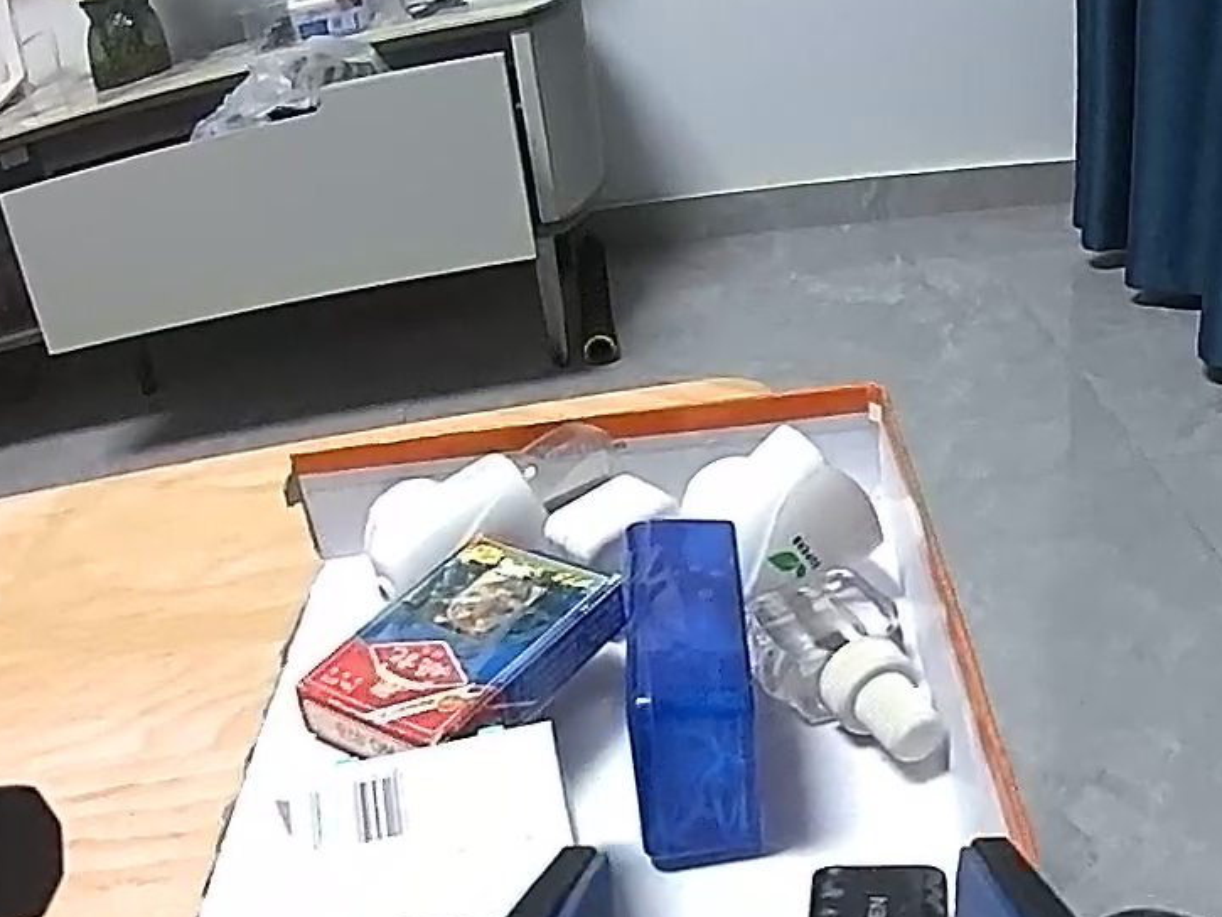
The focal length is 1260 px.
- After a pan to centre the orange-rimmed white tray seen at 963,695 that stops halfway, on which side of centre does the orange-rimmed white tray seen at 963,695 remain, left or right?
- right
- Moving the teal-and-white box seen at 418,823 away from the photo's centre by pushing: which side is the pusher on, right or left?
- right
